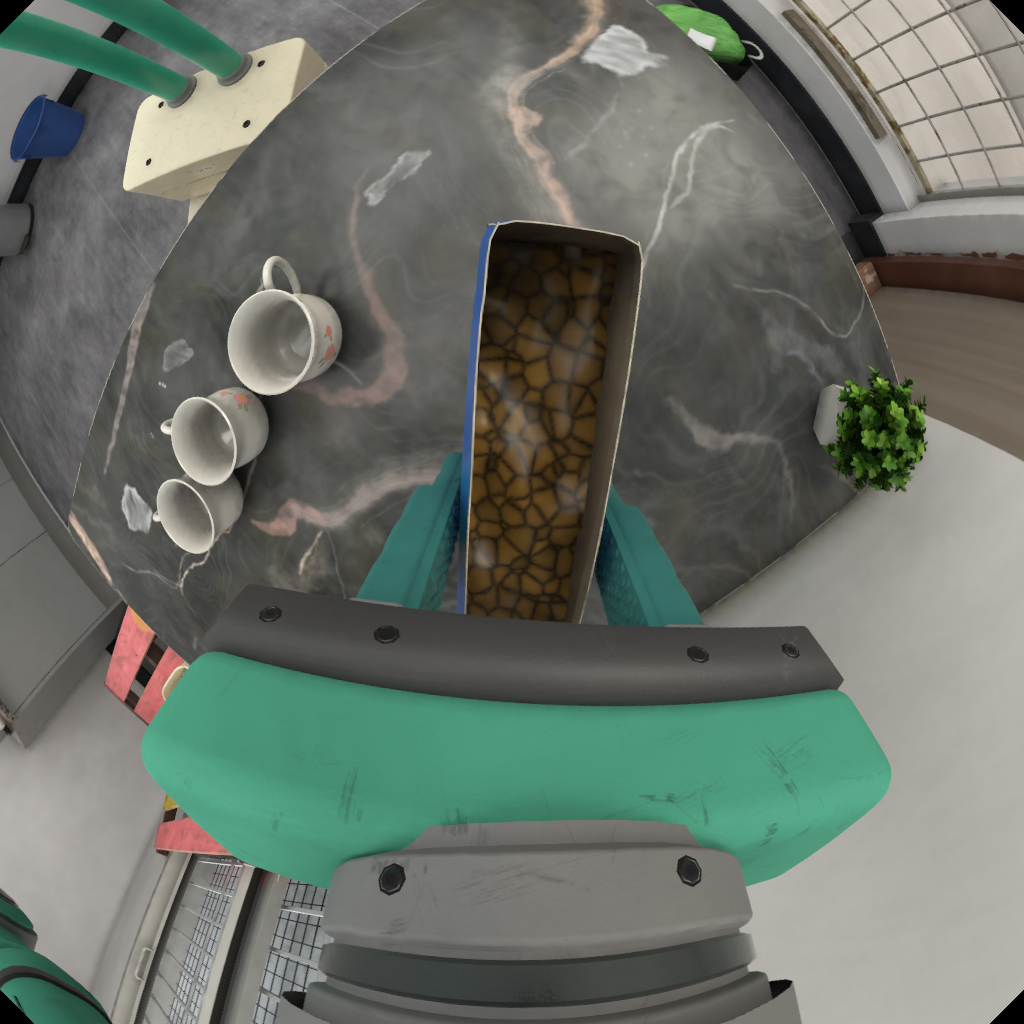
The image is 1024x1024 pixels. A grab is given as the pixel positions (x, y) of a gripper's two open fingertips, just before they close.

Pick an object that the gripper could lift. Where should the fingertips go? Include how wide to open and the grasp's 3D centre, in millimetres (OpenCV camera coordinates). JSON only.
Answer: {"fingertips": [[284, 398], [313, 279]], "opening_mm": 88, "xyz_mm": [-149, -119, 250]}

